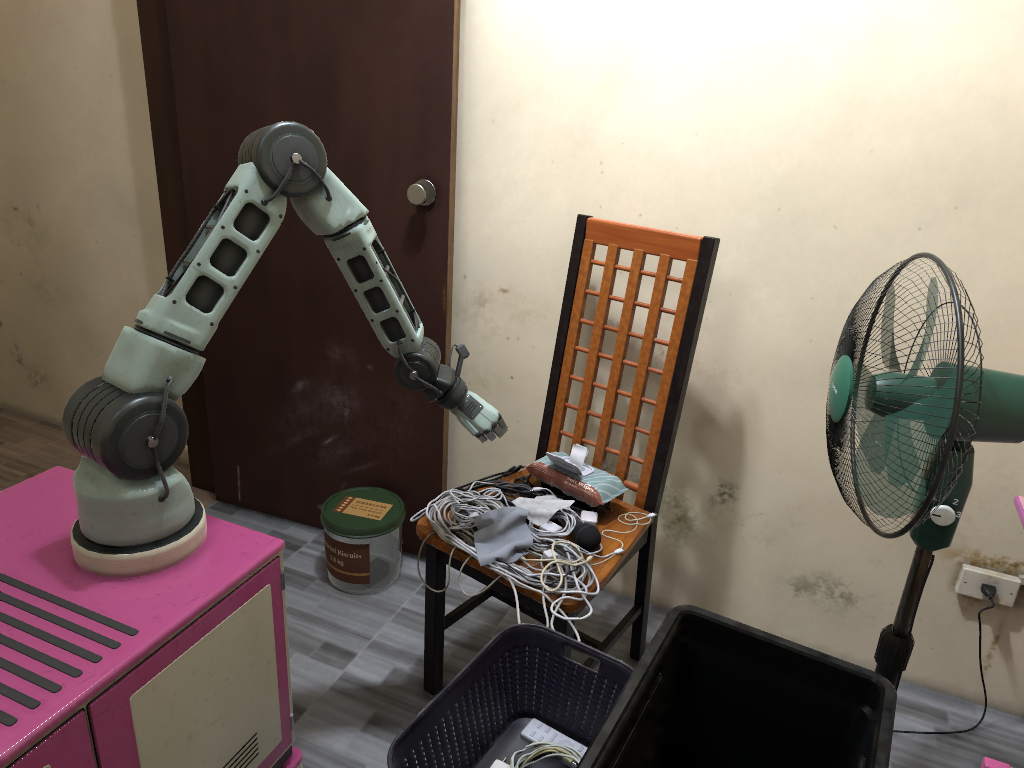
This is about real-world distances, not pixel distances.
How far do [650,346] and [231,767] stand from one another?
111.3cm

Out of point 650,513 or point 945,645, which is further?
point 945,645

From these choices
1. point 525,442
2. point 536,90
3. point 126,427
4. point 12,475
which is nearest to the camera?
point 126,427

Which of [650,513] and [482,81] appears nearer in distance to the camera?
[650,513]

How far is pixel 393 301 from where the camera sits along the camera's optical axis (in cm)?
129.8

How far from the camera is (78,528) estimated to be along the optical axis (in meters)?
1.147

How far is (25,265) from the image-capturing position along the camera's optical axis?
8.805ft

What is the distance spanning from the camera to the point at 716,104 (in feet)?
5.329

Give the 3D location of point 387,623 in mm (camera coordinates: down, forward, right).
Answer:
(622, 1970, -323)

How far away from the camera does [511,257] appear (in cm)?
192.9

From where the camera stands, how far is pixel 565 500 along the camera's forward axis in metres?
1.618

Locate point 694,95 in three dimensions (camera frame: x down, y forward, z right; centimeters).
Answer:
(-62.2, 163.6, 39.3)

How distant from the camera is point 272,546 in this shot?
1203mm

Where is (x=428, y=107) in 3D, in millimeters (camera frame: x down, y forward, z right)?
(-646, 1773, -195)

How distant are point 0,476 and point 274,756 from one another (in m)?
1.810

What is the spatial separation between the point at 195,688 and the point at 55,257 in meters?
2.077

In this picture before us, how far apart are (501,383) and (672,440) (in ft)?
1.857

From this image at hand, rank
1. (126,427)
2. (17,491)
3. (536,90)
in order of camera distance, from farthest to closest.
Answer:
1. (536,90)
2. (17,491)
3. (126,427)

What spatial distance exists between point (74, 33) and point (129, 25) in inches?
8.96

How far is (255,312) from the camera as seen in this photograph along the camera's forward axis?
214.9 cm

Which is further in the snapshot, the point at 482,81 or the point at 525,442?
the point at 525,442

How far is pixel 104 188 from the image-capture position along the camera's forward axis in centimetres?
241.3

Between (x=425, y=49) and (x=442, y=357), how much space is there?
0.739 m
